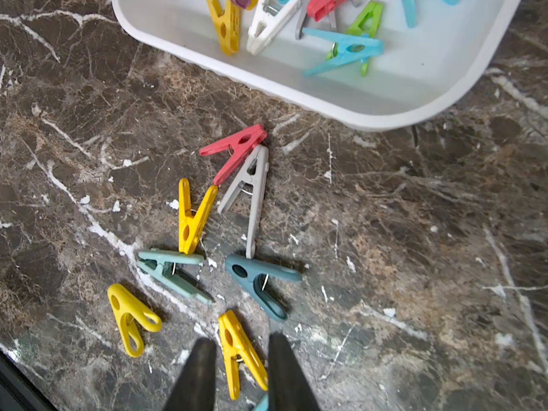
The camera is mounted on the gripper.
Prompt: To widen the gap between the marble at (481, 236) and the teal clothespin at (156, 263) by nudging only the teal clothespin at (156, 263), which side of the teal clothespin at (156, 263) do you touch, left or right, in the camera's view?
Response: Right

Prompt: Which side of the marble at (481, 236), left or right in the camera view, faces away from the yellow clothespin at (128, 308)?
Response: Right

Prompt: Which side should I shove the teal clothespin at (156, 263) from, left or right, so it slides out of the frame across the closer side edge?
Response: Right

